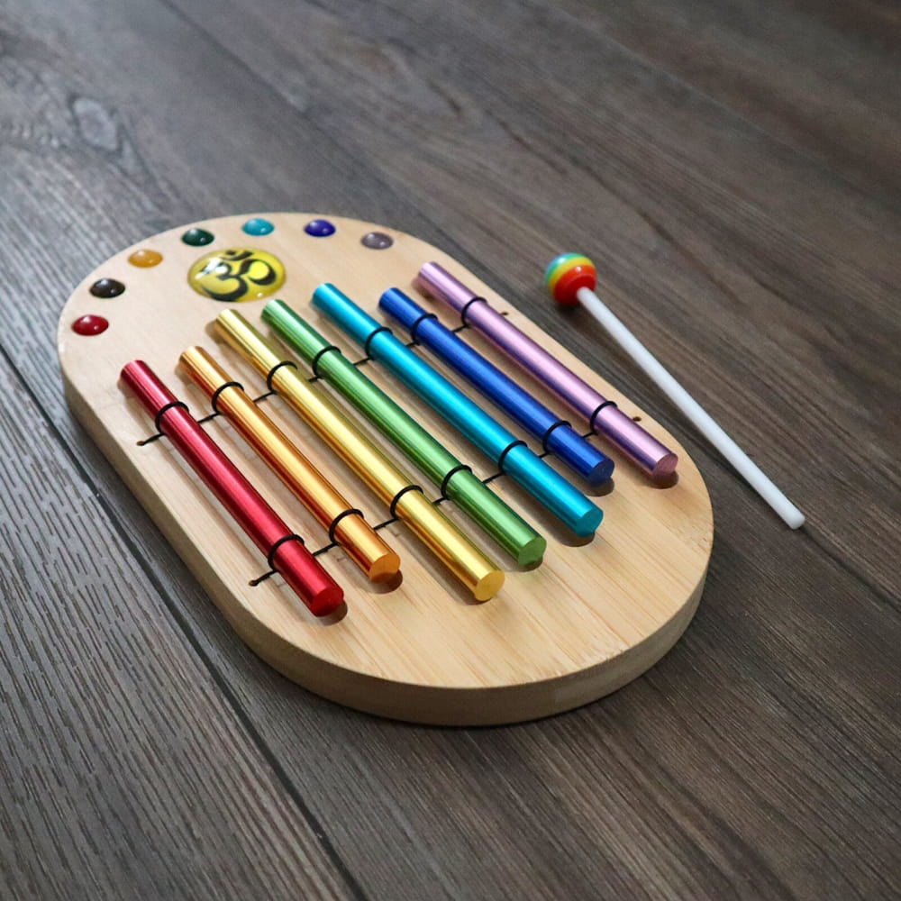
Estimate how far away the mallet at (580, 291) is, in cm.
68.2
